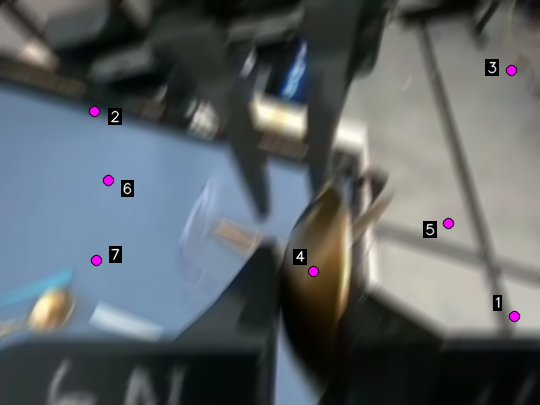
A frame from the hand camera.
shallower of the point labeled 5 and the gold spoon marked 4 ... The gold spoon marked 4.
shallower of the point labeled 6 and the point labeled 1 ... The point labeled 6.
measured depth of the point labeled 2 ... 68.2 cm.
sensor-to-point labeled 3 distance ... 368.2 cm.
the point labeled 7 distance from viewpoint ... 50.6 cm.
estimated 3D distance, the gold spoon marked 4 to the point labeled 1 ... 208.0 cm.
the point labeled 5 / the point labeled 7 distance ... 195.2 cm.
